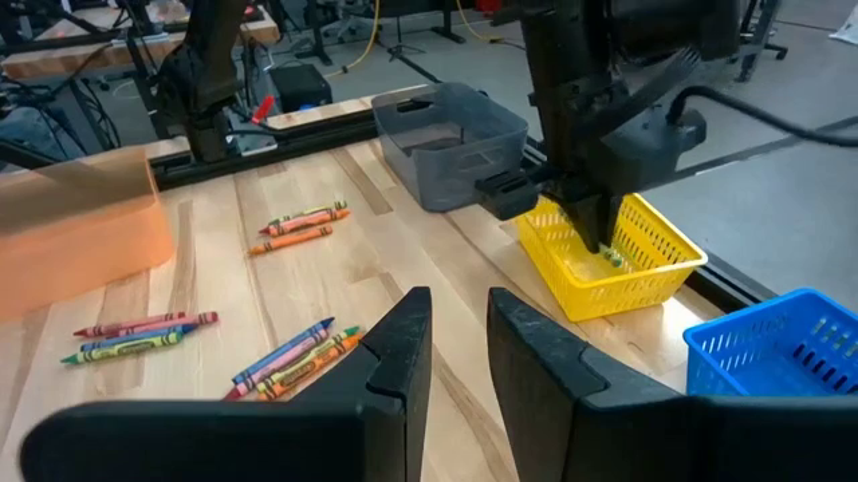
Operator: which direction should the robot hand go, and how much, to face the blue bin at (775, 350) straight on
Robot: right: 242 millimetres / down: 131 millimetres
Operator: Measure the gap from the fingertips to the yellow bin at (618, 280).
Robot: about 244 millimetres
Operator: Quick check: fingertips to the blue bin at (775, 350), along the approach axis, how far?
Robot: about 173 millimetres
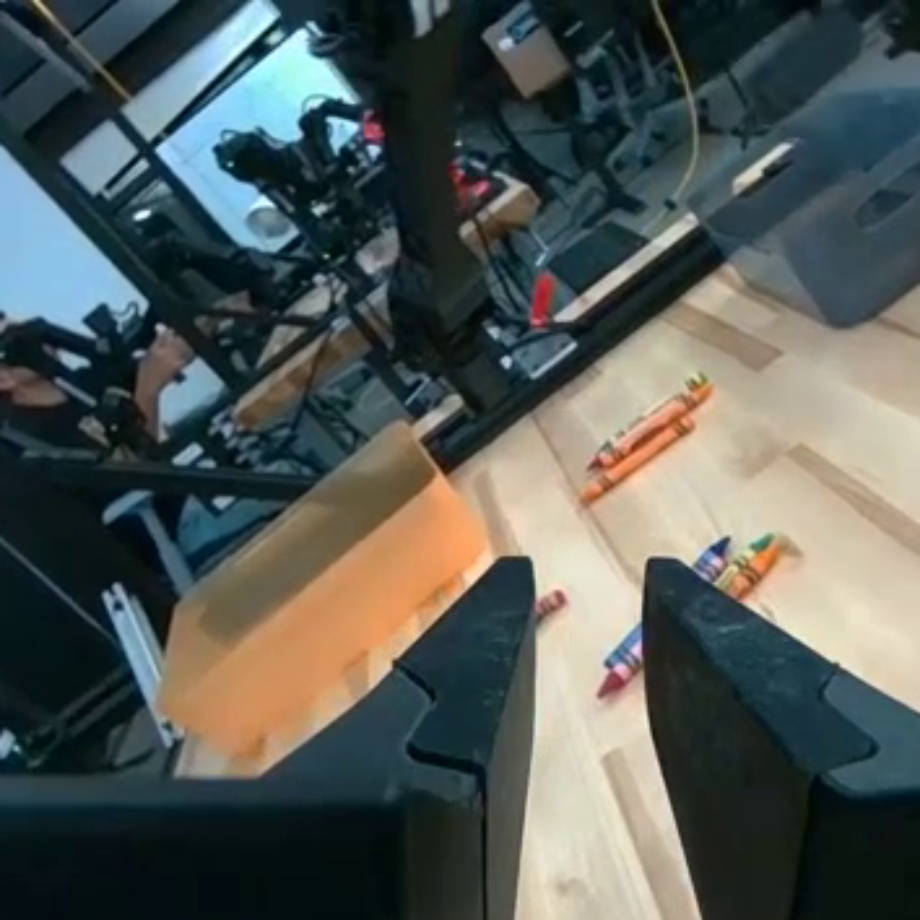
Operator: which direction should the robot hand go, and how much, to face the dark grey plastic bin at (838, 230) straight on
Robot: right: 165 millimetres / up: 13 millimetres
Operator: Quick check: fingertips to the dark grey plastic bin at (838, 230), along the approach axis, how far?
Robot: about 410 millimetres
